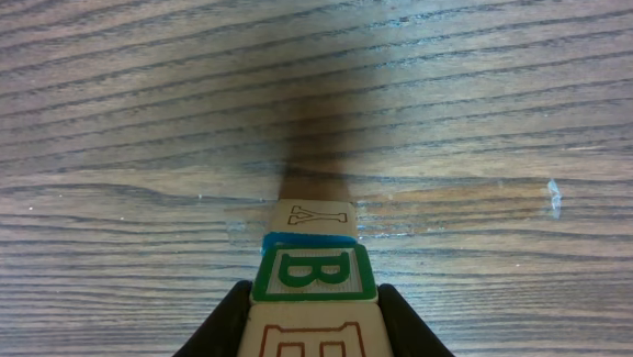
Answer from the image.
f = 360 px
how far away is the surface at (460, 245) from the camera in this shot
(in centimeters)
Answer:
The camera is 14.3 cm from the surface at (460, 245).
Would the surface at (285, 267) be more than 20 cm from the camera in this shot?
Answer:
No.
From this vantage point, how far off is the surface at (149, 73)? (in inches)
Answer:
Around 5.1 in.
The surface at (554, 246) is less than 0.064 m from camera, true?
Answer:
No.
